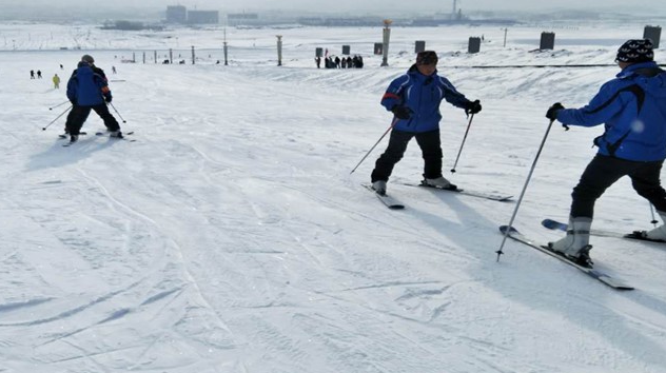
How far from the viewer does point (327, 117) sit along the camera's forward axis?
463 inches

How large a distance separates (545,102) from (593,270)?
462 inches

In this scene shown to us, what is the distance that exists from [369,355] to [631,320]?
154 centimetres

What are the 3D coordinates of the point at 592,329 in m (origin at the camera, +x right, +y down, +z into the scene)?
(1.41, 0.77, 3.10)

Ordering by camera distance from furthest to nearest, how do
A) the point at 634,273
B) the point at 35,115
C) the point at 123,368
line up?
the point at 35,115, the point at 634,273, the point at 123,368

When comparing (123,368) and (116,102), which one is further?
(116,102)

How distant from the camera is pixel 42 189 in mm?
5830

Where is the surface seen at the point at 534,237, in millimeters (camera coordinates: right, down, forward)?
(1607, 404, 4499)

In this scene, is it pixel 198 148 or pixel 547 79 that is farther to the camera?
pixel 547 79

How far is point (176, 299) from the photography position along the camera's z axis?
11.1 feet

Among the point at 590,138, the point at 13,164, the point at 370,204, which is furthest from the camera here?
the point at 590,138

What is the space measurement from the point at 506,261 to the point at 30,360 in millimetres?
3021

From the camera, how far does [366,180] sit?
6.30 meters

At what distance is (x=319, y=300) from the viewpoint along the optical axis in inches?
133

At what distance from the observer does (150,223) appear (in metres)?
4.75

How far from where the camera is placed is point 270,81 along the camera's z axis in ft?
78.3

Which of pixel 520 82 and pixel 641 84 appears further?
pixel 520 82

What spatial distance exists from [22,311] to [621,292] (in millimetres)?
3603

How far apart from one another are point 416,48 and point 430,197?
119ft

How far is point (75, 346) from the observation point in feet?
9.38

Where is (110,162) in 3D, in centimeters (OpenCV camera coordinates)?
(-290, -31, 715)

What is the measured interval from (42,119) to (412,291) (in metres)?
10.1

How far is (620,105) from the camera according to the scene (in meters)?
3.60
